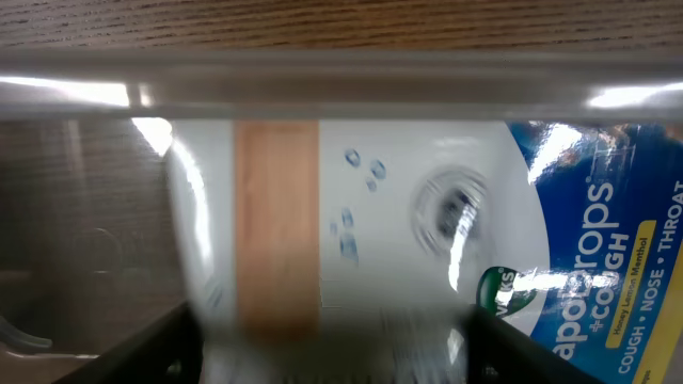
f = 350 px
The camera is separated from the spot at column 86, row 34 by 0.120 m.
The spot at column 481, row 19 and the spot at column 171, row 303 differ in depth, and the closer of them is the spot at column 481, row 19.
Between the spot at column 620, row 223 and the spot at column 172, row 46, the one lying at greater depth is the spot at column 172, row 46.
In camera coordinates, the spot at column 124, row 213 has a depth of 0.139 m.
The depth of the spot at column 537, row 81 is 0.123 m.
